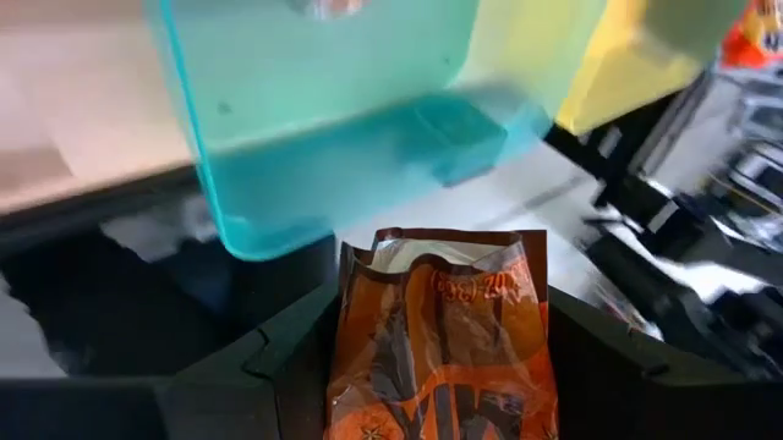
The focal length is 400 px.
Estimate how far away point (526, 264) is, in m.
0.081
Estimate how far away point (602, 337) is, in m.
0.070
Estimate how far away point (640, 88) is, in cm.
29.7
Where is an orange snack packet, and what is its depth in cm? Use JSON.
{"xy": [441, 356], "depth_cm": 7.7}
